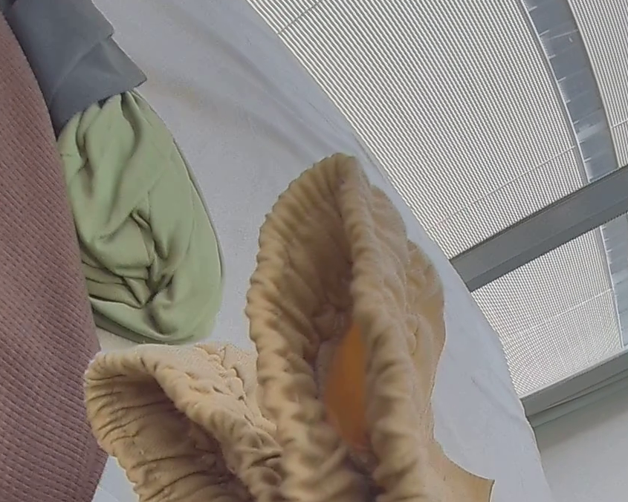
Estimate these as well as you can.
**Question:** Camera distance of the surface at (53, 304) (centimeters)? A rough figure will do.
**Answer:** roughly 13 cm

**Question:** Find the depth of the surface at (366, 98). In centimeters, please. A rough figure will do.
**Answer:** roughly 118 cm

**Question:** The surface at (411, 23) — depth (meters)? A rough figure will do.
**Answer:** roughly 1.04 m

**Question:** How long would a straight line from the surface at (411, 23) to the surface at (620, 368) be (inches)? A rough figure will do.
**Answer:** roughly 72 in

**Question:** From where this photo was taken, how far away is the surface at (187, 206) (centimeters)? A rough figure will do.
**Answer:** roughly 21 cm

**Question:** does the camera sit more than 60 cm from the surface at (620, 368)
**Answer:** yes

